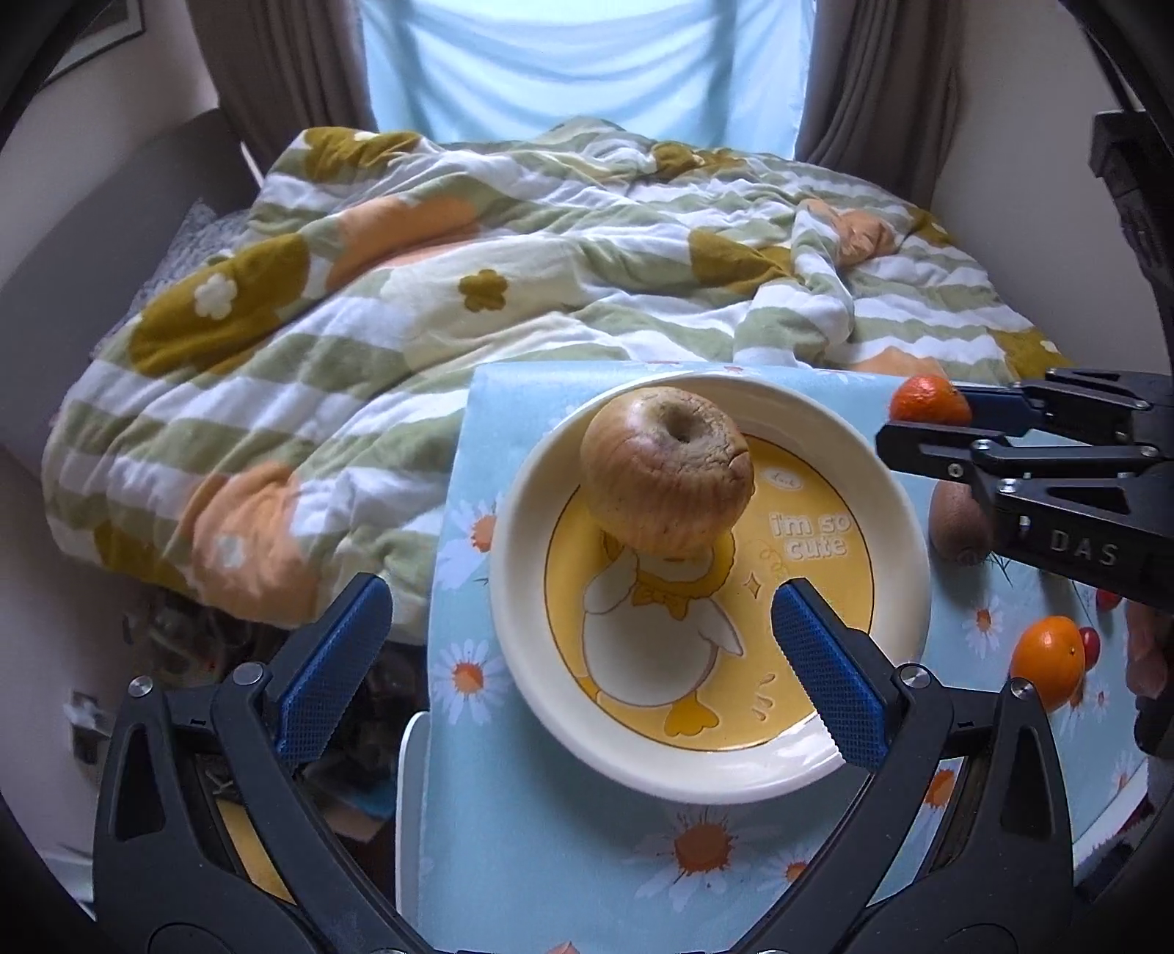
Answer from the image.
With axes x right, y up, z forward, give the vector in mm that goes from the camera to the kiwi.
Answer: 198, -45, 176
Determine the vector, in mm, from the camera's origin to the wrinkled apple, with components along x right, y up, z forward.
Answer: 28, -7, 155
